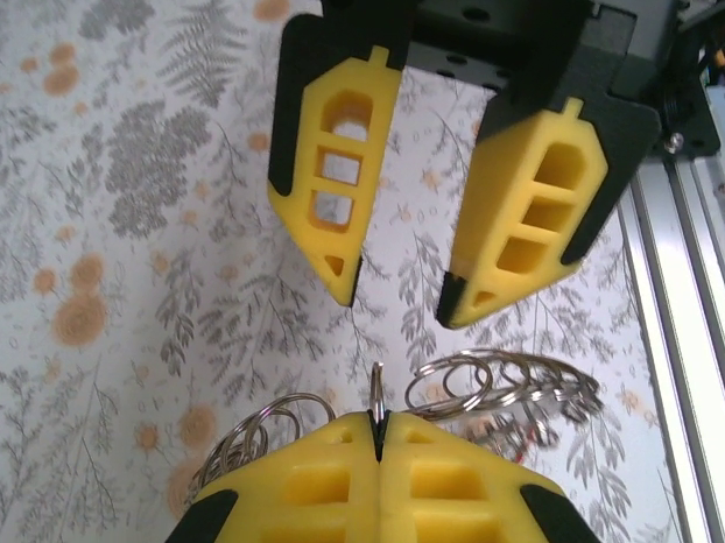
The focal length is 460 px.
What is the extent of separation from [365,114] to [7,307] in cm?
41.8

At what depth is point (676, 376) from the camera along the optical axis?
11.64 inches

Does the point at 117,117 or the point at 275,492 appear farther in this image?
the point at 117,117

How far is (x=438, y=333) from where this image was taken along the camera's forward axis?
32.8cm

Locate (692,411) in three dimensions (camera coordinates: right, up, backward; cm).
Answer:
(21.3, -9.1, -28.7)

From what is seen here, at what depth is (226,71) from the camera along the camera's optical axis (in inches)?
18.02

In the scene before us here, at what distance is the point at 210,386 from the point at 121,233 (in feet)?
0.547

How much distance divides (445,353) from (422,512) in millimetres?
271

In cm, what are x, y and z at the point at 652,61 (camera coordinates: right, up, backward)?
(6.1, 4.4, -9.4)

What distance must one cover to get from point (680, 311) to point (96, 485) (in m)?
0.429

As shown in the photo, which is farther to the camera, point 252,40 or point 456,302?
point 252,40

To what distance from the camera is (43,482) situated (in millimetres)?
327

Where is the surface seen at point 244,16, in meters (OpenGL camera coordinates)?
(-0.127, 0.273, -0.485)

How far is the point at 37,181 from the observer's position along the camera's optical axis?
1.434 ft

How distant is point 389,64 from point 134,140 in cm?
41.8

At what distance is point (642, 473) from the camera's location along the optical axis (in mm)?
278

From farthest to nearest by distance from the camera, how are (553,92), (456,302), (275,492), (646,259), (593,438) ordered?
1. (646,259)
2. (593,438)
3. (456,302)
4. (553,92)
5. (275,492)

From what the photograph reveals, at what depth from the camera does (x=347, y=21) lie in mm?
94

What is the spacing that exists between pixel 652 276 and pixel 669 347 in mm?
52

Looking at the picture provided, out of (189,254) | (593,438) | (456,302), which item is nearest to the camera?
(456,302)

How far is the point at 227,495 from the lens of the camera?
0.063 meters

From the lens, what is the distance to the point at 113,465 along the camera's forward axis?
12.80 inches

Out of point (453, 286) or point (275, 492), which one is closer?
point (275, 492)
